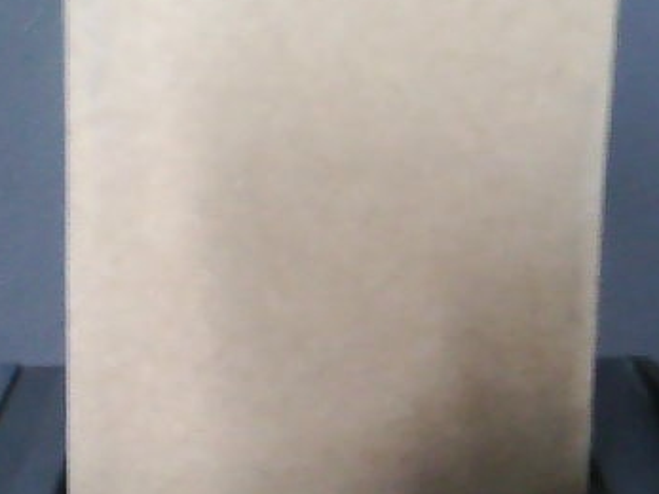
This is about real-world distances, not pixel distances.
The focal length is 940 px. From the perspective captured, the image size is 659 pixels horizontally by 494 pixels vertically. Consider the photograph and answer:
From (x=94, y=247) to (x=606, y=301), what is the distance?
0.331 meters

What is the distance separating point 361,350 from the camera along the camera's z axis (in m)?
0.083

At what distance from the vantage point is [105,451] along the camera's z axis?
85 mm

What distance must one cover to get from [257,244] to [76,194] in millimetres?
16

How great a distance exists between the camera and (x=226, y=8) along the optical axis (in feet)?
0.253

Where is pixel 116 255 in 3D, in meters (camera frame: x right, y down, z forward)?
(-0.019, 0.001, 0.082)

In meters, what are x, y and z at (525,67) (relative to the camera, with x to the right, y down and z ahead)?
(0.017, -0.015, 0.079)

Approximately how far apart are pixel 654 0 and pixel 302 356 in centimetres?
41.4

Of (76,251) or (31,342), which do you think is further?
(31,342)

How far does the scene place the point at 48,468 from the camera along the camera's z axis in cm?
8.7

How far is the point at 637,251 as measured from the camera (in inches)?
15.41

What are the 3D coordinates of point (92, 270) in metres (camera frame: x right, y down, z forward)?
(-0.021, 0.002, 0.083)

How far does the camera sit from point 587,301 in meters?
0.085

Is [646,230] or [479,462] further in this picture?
[646,230]

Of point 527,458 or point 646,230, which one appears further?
point 646,230

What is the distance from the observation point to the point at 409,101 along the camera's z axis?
0.259 ft

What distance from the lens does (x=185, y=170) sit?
0.080 m

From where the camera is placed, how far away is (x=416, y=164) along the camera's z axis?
0.263ft

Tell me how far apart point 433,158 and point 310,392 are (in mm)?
23
